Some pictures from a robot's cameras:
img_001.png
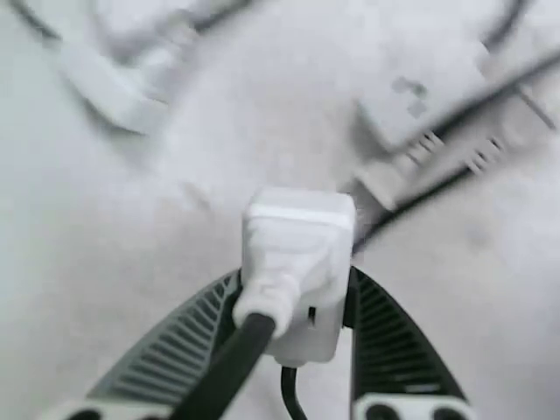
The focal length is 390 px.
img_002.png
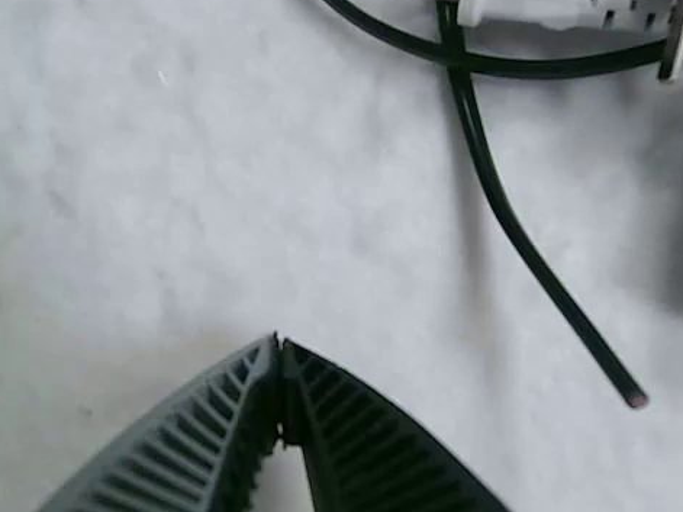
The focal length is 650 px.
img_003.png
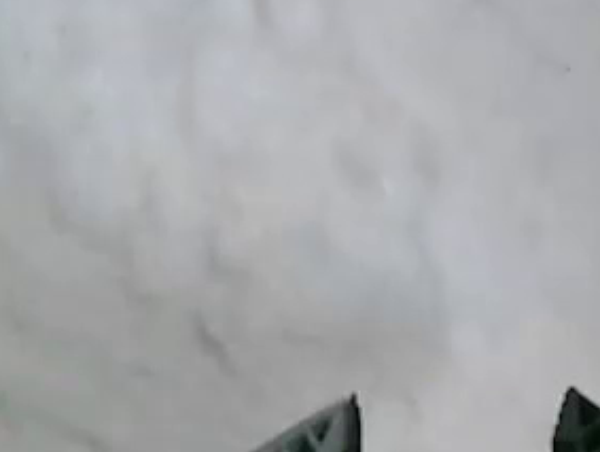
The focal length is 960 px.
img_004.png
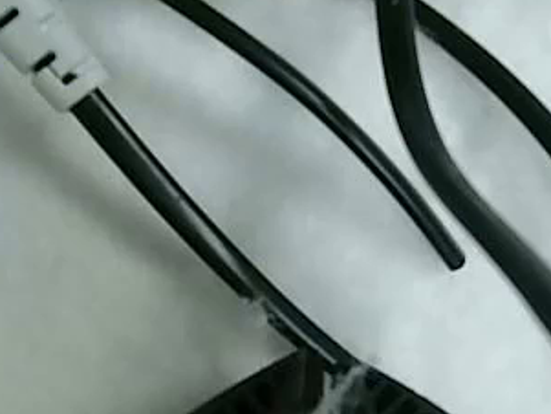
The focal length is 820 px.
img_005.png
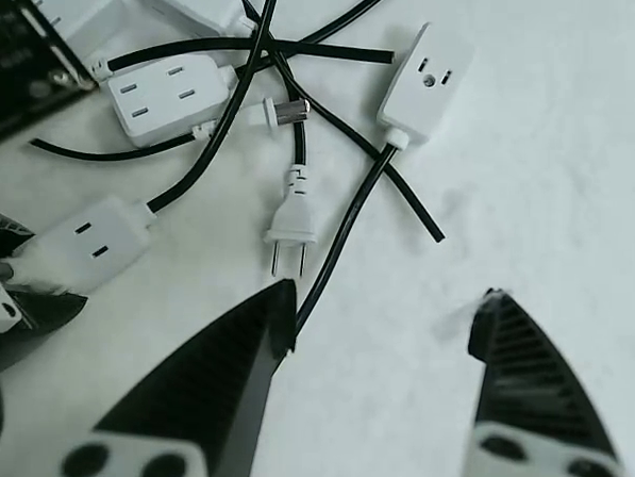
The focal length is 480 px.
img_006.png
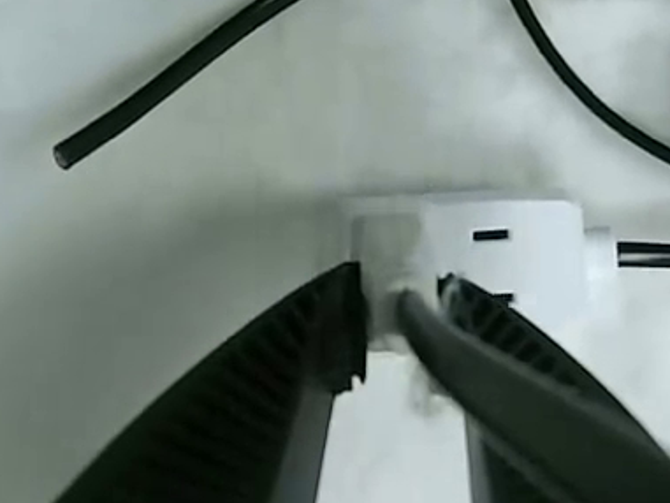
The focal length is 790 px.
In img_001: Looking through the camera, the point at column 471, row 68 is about 16 cm away.
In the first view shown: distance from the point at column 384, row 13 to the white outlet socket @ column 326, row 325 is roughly 15 cm
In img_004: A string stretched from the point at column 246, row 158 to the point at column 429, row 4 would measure 4 cm.
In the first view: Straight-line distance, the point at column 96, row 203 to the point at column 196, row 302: 15 cm.
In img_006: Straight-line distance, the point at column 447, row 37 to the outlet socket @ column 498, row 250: 5 cm.
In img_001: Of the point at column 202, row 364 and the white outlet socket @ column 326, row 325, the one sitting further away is the white outlet socket @ column 326, row 325.
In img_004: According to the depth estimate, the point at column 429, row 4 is 14 cm from the camera.
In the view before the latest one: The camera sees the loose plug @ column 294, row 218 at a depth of 22 cm.
